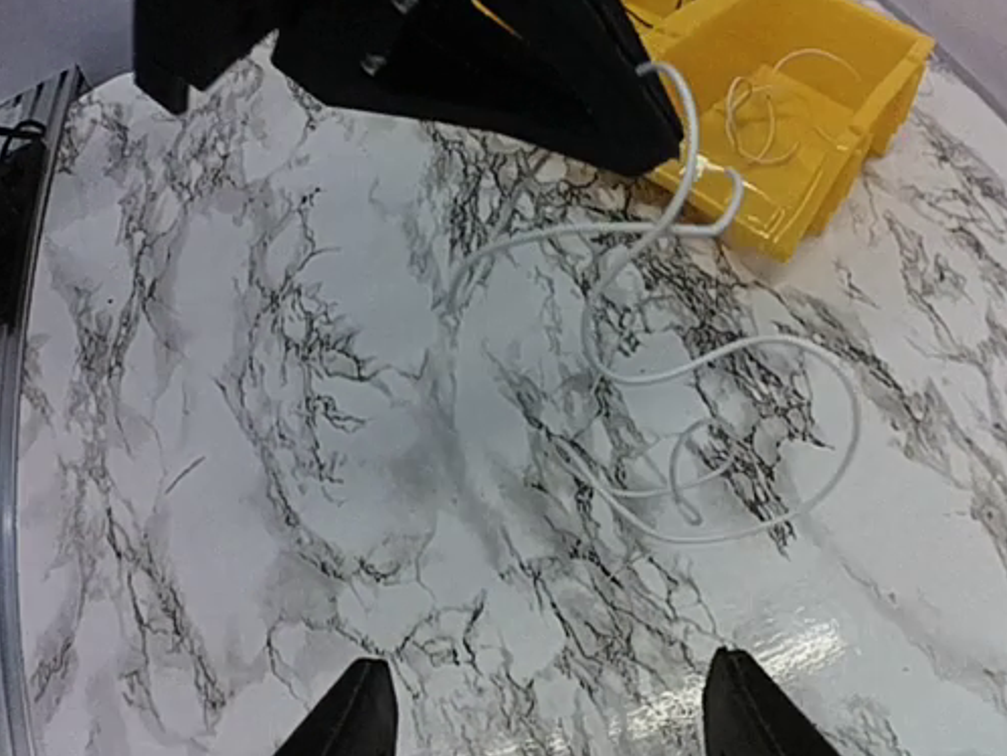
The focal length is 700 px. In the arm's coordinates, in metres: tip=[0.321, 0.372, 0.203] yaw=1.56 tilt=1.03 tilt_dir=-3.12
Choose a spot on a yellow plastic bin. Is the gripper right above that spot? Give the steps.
Yellow plastic bin: pixel (720, 15)
Spot straight below the gripper: (575, 720)
Offset right in the picture ≈ 0.098 m
Offset up in the picture ≈ 0.351 m
Picture right, in the arm's axes = (cos(yaw), sin(yaw)) = (cos(1.56), sin(1.56)) = (0.011, 1.000)
Picture up, in the arm's axes = (-sin(yaw), cos(yaw)) = (-1.000, 0.011)
Move = offset right × picture right + offset up × picture up = 0.098 × (0.011, 1.000) + 0.351 × (-1.000, 0.011) = (-0.350, 0.102) m
Goal = tip + move = (0.321, 0.372) + (-0.350, 0.102) = (-0.029, 0.474) m
Length of the move = √((-0.350)² + 0.102²) = 0.365 m
Lined up (within 0.02 m)? 0.365 ≥ 0.02, so no
